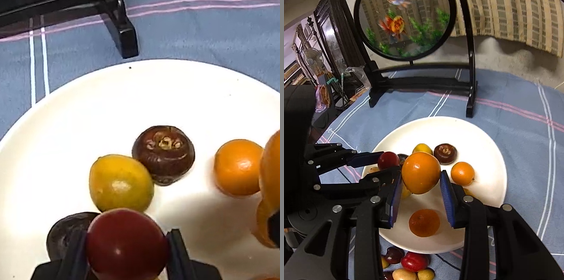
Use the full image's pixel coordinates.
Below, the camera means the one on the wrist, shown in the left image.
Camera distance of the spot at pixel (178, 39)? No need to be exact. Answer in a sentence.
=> Seen from the camera, the spot at pixel (178, 39) lies at a depth of 0.31m.
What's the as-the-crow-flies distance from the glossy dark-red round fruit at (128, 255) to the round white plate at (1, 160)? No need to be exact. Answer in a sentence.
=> The direct distance between the glossy dark-red round fruit at (128, 255) and the round white plate at (1, 160) works out to 0.13m.
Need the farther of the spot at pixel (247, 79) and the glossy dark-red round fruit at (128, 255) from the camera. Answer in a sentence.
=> Comparing the glossy dark-red round fruit at (128, 255) and the spot at pixel (247, 79), the more distant object is the spot at pixel (247, 79).
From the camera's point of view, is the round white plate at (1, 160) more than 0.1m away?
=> yes
